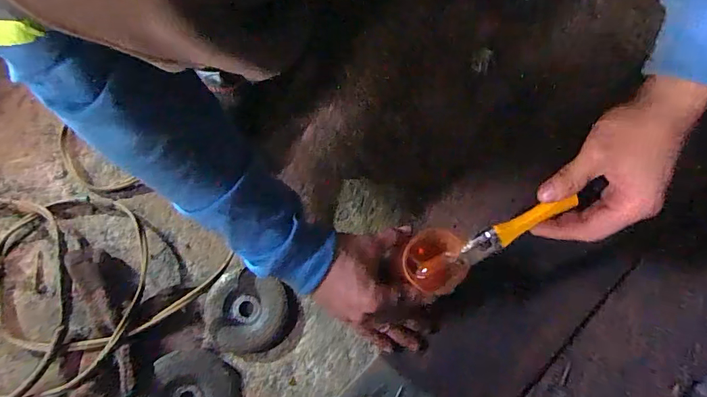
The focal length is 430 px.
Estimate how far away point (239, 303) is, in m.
0.442
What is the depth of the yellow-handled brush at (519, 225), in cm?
35.1
